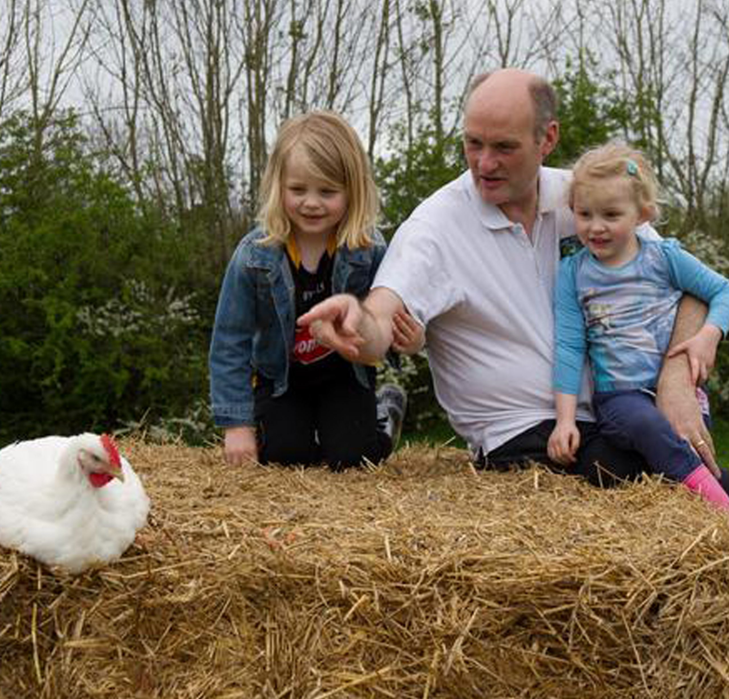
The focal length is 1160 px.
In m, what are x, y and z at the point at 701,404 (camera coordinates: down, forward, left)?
(0.16, 3.35, -0.98)

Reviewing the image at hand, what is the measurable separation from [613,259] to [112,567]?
5.94 feet

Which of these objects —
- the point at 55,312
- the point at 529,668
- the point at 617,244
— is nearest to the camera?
the point at 529,668

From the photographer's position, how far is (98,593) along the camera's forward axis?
241 centimetres

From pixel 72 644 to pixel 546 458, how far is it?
5.23 feet

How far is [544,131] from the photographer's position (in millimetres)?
3572

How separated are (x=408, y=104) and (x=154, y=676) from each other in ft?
27.4

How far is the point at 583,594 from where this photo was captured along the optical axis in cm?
229

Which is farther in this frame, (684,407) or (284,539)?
(684,407)

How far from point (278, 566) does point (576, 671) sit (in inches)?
25.0

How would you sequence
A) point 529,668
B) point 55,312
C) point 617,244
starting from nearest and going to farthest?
point 529,668 → point 617,244 → point 55,312

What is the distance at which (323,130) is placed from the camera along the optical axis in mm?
3713

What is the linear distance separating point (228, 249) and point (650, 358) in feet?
19.2

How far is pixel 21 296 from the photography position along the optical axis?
23.8 ft

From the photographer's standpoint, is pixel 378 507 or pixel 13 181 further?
pixel 13 181

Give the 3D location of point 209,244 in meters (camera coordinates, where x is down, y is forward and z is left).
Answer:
(-0.80, 8.84, 1.18)

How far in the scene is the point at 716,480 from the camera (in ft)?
10.6

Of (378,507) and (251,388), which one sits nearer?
(378,507)

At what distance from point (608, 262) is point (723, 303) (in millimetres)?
357

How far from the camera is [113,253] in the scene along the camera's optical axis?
7.51m

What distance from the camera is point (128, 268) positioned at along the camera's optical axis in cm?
763

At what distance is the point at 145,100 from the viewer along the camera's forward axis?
1018cm

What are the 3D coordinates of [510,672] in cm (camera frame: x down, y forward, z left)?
(64, 230, -29)
